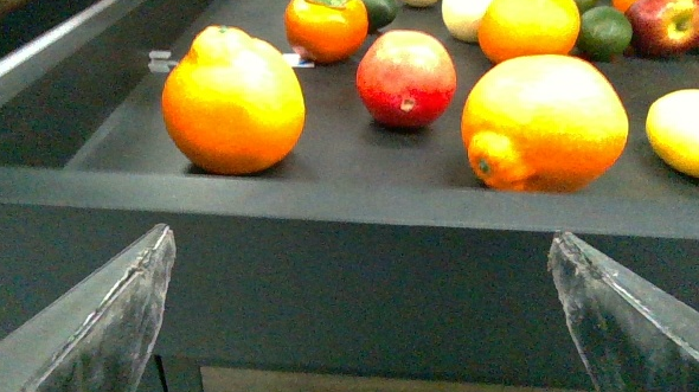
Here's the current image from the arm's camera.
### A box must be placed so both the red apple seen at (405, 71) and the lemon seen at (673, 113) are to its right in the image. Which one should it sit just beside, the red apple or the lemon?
the red apple

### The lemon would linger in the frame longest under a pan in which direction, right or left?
right

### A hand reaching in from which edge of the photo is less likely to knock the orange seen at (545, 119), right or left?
left

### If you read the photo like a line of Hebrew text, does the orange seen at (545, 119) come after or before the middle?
before

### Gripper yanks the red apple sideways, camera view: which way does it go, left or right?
left

